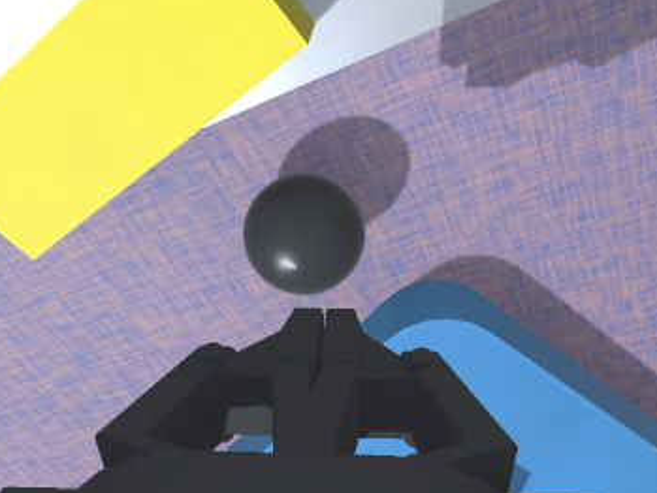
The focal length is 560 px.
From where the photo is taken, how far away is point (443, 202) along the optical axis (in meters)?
0.20

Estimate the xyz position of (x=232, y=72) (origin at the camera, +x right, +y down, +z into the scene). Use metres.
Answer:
(-0.025, -0.046, 0.151)

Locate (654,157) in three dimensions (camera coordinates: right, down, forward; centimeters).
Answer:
(11.2, -3.1, 18.5)

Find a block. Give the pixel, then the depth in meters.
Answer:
(123, 78), 0.153 meters

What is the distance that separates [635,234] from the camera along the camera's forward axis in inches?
7.96

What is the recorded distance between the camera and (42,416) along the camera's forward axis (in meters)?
0.27

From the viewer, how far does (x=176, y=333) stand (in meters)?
0.24

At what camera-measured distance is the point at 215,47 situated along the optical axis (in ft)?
0.48

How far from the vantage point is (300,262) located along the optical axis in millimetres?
168

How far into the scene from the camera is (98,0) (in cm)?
14.3

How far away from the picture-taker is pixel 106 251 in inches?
8.58

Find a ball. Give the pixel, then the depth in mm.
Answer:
(304, 234), 166 mm
